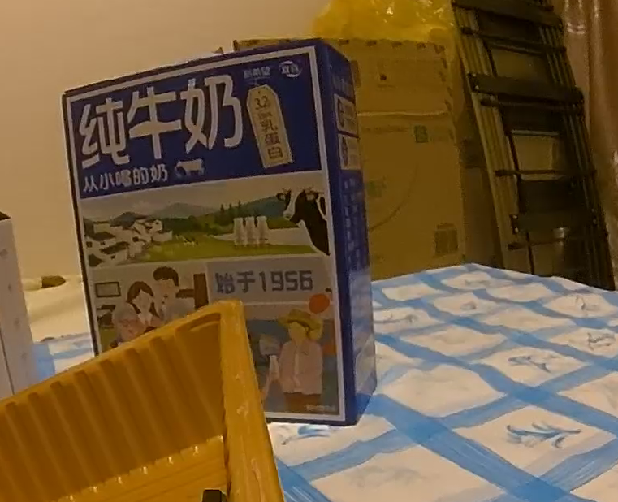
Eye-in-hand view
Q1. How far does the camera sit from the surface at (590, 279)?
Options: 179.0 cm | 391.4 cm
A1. 179.0 cm

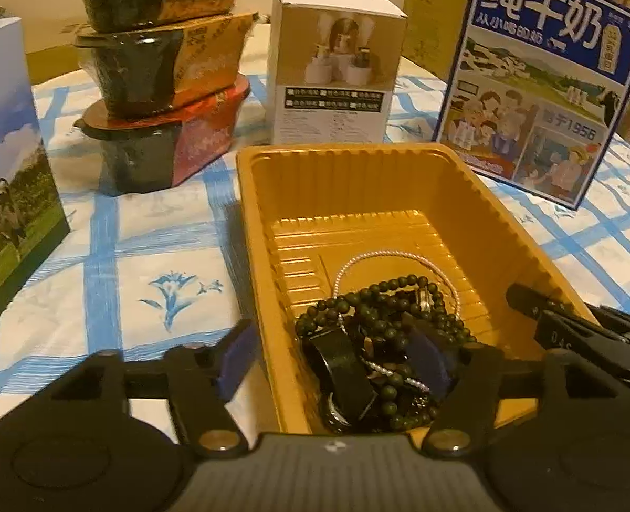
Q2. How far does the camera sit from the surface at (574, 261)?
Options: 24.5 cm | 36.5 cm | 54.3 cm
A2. 36.5 cm

